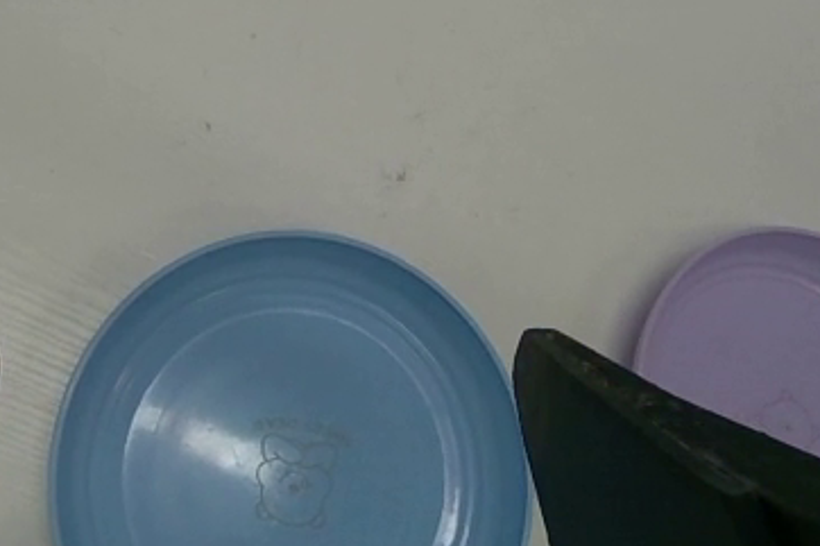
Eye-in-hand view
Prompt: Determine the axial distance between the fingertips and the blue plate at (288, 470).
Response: 7.9 centimeters

